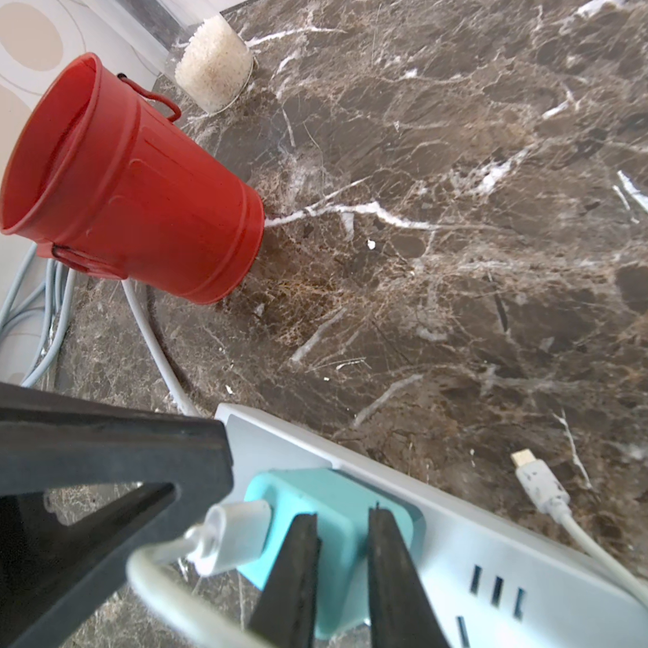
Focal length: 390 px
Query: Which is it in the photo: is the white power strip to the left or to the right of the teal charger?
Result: right
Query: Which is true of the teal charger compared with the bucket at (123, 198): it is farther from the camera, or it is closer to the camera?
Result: closer
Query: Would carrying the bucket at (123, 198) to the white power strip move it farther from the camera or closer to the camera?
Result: closer
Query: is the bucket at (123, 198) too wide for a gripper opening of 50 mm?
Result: yep
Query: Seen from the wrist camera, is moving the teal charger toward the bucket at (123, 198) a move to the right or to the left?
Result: left
